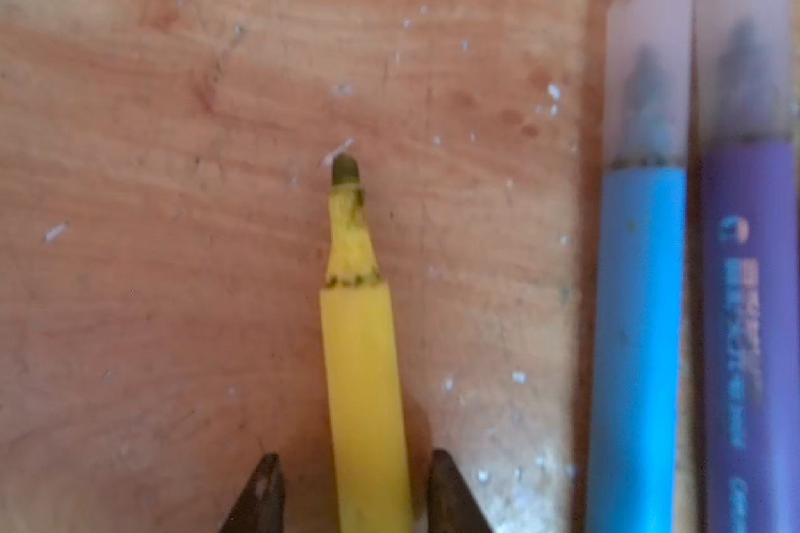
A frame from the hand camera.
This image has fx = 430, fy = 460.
Straight-line check: does the purple pen at (749,190) lie within 4.7 centimetres of the fingertips? No.
If the yellow pen at (356,300) stays put, which way does the purple pen at (749,190) go to reach it, right or left? left
In the image, to move the yellow pen at (356,300) to the purple pen at (749,190), is the direction down or up? up
Picture the gripper moving 2.3 centimetres forward the way it points: would its fingertips end up past the yellow pen at (356,300)? Yes.
